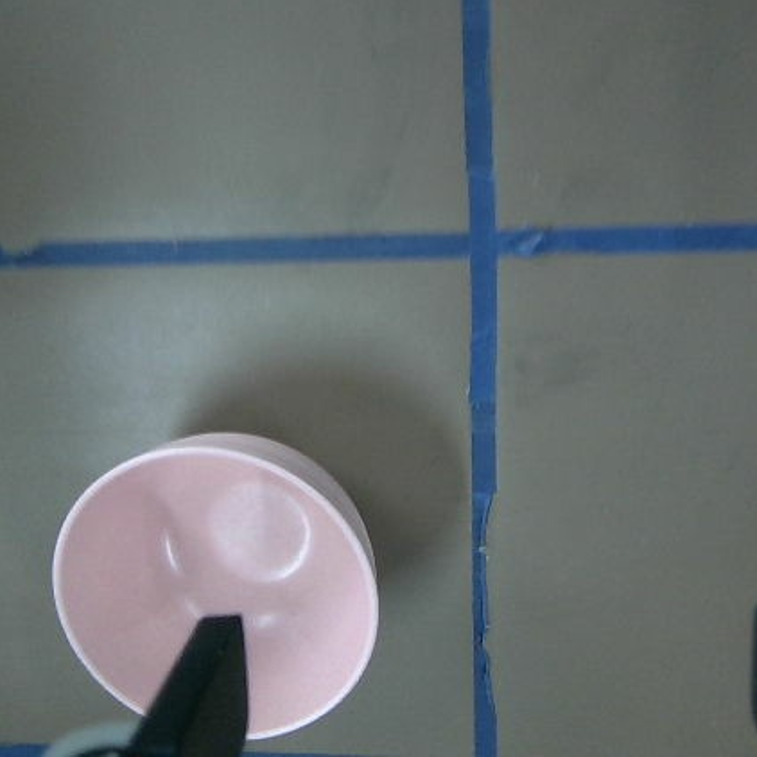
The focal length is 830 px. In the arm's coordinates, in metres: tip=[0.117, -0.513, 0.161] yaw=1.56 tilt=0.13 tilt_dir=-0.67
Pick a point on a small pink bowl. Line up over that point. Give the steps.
Small pink bowl: at (210, 522)
Spot straight below the gripper: (501, 387)
Error right in the image: about -0.119 m
Error up in the image: about -0.057 m
Image right, in the arm's axes = (cos(yaw), sin(yaw)) = (cos(1.56), sin(1.56)) = (0.011, 1.000)
Image up, in the arm's axes = (-sin(yaw), cos(yaw)) = (-1.000, 0.011)
Move = error right * image right + error up * image up = -0.119 * (0.011, 1.000) + (-0.057) * (-1.000, 0.011) = (0.056, -0.120) m
Goal = tip + move = (0.117, -0.513) + (0.056, -0.120) = (0.173, -0.633) m
Distance to move = sqrt(0.056^2 + (-0.120)^2) = 0.132 m
Already lined up (within 0.02 m)? 0.132 >= 0.02, so no
